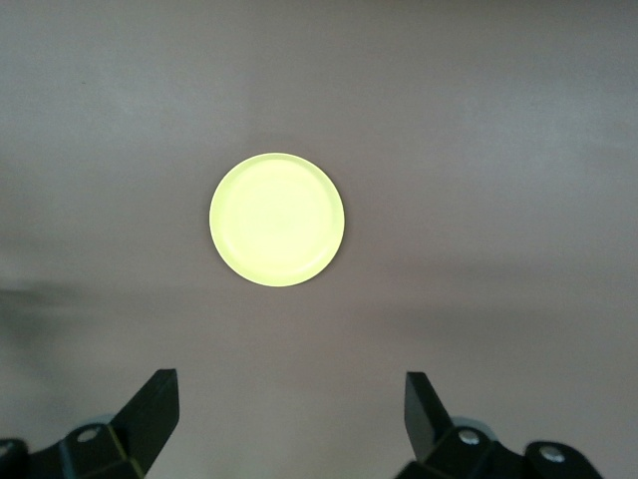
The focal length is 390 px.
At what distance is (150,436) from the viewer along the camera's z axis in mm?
125

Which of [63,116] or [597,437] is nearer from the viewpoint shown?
[63,116]

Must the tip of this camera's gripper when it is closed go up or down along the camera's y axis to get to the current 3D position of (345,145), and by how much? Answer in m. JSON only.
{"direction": "up", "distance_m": 0.191}

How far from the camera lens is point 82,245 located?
21.63 inches

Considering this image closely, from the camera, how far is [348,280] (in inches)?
22.24

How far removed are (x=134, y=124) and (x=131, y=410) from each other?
0.495 metres

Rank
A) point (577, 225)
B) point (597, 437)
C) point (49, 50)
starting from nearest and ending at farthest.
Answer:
point (49, 50)
point (577, 225)
point (597, 437)

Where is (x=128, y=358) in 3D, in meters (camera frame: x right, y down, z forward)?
(-0.294, 0.179, 0.582)

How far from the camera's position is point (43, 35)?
0.499 meters

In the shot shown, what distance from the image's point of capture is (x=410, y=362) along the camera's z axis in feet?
1.934

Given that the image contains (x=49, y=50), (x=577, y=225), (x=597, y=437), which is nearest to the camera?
(x=49, y=50)

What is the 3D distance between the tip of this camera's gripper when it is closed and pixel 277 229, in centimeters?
39.2

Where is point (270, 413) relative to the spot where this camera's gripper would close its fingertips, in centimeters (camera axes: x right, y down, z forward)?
(-6.9, 21.0, 43.8)

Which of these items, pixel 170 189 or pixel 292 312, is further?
pixel 292 312

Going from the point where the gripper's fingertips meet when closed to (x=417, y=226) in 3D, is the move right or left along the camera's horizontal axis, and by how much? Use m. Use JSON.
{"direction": "right", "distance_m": 0.147}

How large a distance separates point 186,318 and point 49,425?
0.288 m

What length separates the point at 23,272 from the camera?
55.4cm

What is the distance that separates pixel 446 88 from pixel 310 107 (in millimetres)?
185

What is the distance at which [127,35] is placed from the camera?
501mm

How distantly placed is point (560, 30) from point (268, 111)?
404mm

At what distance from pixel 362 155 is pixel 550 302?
1.181 ft

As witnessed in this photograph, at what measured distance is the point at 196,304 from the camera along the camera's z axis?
568mm

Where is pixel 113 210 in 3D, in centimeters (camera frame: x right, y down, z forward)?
(-29.4, -4.4, 54.1)

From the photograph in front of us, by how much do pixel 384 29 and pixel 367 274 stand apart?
0.334 meters

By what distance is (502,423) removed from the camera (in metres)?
0.611

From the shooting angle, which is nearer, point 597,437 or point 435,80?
point 435,80

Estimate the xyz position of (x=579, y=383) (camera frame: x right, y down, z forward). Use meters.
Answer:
(0.406, 0.224, 0.600)
